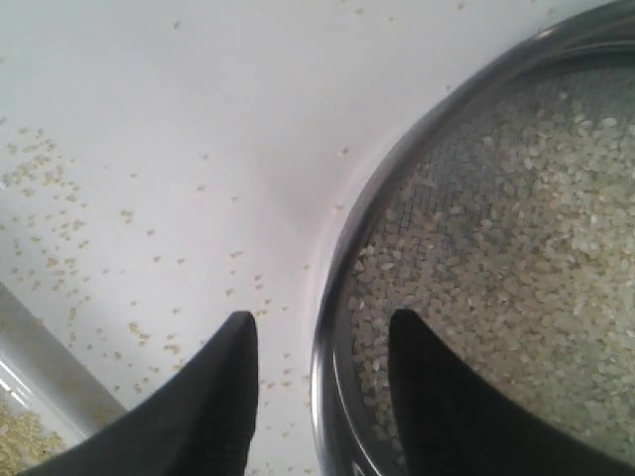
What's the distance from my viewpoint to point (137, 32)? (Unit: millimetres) 166 millimetres
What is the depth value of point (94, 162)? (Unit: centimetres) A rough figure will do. 17 centimetres
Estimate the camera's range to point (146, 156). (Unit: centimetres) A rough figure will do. 17 centimetres
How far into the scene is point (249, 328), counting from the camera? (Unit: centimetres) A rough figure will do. 11 centimetres
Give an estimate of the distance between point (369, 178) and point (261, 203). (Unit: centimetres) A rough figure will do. 4 centimetres
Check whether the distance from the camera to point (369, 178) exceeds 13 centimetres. yes
